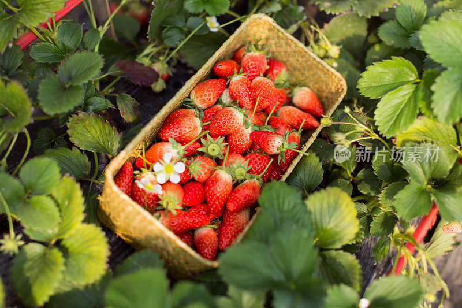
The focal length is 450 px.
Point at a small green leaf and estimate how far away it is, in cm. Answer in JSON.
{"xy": [138, 289], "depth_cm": 33.2}
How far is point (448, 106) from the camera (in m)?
0.402
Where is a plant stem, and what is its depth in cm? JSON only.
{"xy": [25, 152], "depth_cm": 43.5}
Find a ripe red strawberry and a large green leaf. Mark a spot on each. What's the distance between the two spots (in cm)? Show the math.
Ripe red strawberry: pixel (182, 220), depth ≈ 41.3 cm
Large green leaf: pixel (332, 217), depth ≈ 41.0 cm
Offset across the image ≈ 13.8 cm
Depth offset = 41.3 - 41.0 = 0.3 cm
Straight-line distance = √(offset across the image² + depth offset²) = √(13.8² + 0.3²) = 13.8 cm
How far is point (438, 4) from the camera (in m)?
0.574
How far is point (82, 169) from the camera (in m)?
0.453
